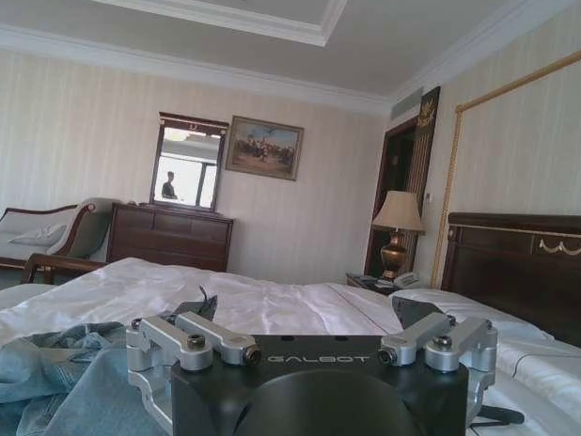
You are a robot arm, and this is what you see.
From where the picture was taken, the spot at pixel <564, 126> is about 1.80 m away.
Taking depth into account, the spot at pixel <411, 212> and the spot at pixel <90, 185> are 3.30 m apart.
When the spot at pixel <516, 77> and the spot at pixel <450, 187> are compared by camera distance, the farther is the spot at pixel <450, 187>.
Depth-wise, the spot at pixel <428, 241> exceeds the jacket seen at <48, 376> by 2.34 m.
